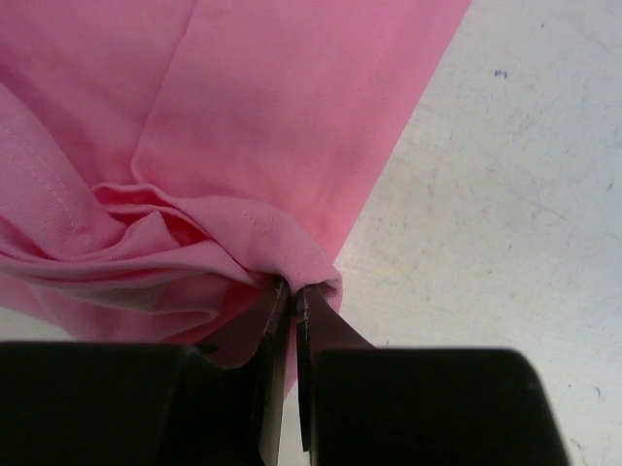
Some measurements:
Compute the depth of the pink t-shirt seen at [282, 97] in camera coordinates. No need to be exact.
16 cm.
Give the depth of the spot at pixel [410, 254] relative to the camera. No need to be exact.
20 cm.
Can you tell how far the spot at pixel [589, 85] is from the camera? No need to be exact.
19 cm.
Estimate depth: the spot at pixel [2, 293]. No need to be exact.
16 cm.
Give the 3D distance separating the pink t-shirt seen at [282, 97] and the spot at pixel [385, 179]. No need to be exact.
6 cm.
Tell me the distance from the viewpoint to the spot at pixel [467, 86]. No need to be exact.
18 cm.
